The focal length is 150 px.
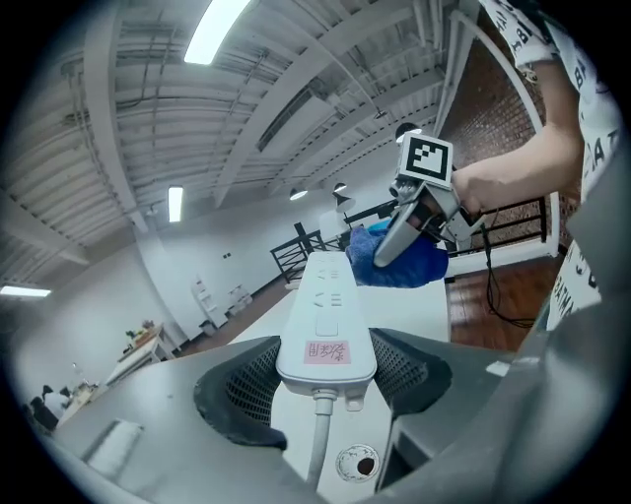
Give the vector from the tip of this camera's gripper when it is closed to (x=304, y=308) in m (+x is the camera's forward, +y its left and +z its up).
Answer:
(0.007, 0.020, 0.009)

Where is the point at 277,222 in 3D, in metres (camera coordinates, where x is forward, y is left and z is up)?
(4.753, 1.373, 1.030)

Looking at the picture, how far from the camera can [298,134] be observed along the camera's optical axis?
224.8 centimetres

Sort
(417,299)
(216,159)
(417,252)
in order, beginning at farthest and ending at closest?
1. (216,159)
2. (417,299)
3. (417,252)

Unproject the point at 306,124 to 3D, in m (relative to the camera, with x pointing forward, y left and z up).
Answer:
(2.022, 0.219, 2.179)

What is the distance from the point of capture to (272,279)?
4.328 meters

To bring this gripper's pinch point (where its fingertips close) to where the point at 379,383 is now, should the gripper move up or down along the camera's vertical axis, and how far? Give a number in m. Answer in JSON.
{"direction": "down", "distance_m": 0.039}

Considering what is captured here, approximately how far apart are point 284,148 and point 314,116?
2.931 feet

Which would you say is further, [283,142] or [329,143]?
[329,143]

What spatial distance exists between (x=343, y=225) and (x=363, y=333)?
0.942m

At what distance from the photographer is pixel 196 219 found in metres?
3.036

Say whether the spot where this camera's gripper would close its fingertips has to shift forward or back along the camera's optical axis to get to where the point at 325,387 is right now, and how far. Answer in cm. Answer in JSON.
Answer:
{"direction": "back", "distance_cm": 4.1}

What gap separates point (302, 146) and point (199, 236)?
3.363 m

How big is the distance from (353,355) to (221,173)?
12.179ft

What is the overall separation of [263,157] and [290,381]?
3.841 meters

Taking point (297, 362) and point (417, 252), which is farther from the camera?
point (417, 252)

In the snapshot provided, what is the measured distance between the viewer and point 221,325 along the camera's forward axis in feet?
9.114

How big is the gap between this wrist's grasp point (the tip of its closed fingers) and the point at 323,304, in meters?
0.015

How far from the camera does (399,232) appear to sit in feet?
0.595

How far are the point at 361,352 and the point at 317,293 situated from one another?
0.061 m

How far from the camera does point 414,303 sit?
37.5 centimetres

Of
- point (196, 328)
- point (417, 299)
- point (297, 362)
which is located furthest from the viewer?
point (196, 328)

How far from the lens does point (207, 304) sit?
270.2 cm

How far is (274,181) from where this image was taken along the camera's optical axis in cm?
428.2

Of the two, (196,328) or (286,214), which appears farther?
(286,214)

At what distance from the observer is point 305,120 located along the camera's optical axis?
6.274ft

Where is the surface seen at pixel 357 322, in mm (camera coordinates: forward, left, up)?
(103, -28, -51)
